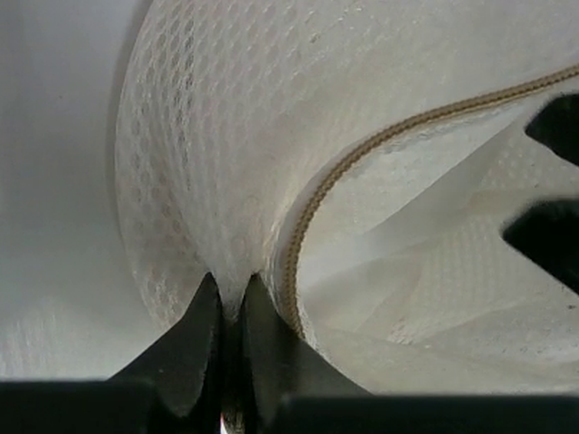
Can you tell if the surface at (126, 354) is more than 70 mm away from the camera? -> Yep.
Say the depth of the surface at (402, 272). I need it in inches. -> Approx. 9.4 in.
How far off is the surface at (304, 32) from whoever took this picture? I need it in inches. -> Approx. 5.8 in.
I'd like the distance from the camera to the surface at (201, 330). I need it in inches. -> Approx. 4.0 in.
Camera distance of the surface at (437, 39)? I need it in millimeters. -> Approx. 156 mm.
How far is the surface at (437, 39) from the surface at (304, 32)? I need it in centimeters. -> Approx. 3.8 cm.
